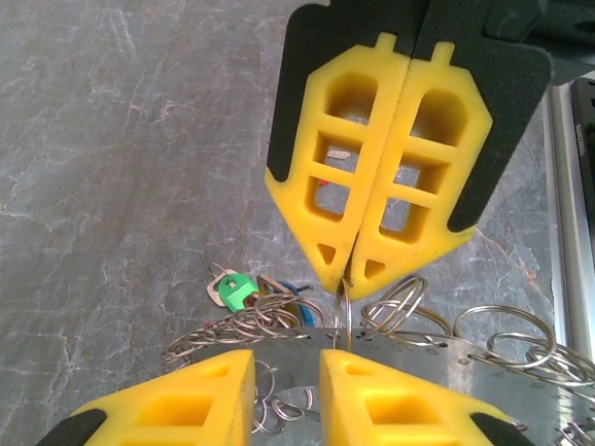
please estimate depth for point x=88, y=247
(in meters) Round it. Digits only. 0.27
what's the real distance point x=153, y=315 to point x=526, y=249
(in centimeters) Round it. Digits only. 26
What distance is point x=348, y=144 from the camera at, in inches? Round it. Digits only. 4
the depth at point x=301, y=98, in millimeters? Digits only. 88
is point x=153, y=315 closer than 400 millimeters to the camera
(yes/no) Yes
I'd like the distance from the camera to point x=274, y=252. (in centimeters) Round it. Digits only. 28
